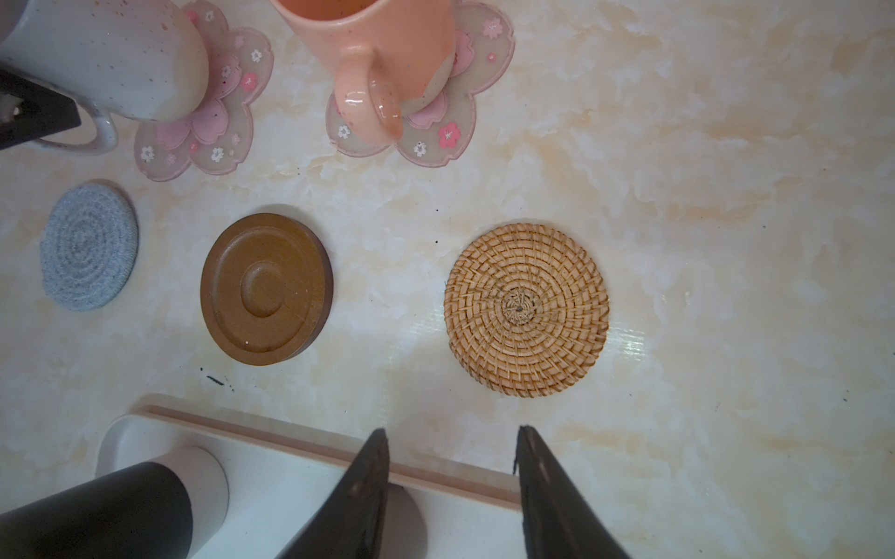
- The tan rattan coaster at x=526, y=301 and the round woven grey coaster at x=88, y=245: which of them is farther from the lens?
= round woven grey coaster
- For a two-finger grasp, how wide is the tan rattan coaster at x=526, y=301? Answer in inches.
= 4.2
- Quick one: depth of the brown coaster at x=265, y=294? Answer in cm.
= 24.4
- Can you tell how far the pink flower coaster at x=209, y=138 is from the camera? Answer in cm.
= 27.0
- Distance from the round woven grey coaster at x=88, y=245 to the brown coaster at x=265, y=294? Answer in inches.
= 7.4
